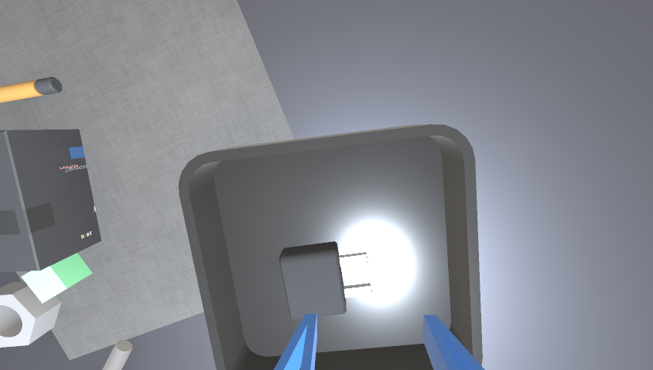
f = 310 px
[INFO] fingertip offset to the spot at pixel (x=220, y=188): 88 mm to the left, then 17 mm up, then 112 mm forward
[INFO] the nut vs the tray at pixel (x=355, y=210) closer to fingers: the tray
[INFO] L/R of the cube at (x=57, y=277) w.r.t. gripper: left
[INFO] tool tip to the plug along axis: 90 mm
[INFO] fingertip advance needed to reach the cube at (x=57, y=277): 91 mm
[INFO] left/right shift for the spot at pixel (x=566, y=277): 147 mm to the right
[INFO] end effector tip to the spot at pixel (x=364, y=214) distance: 111 mm
